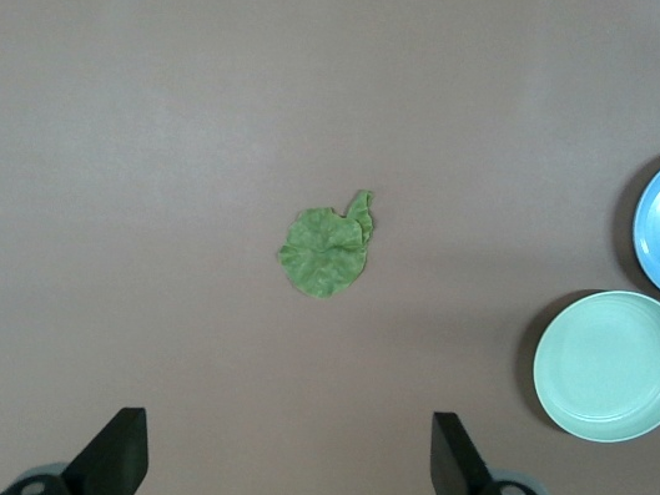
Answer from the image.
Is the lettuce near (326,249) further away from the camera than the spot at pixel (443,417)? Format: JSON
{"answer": true}
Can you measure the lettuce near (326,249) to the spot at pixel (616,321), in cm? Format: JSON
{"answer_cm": 38.4}
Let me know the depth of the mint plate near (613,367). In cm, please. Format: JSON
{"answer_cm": 62.7}
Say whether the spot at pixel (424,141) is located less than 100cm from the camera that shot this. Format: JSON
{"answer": true}
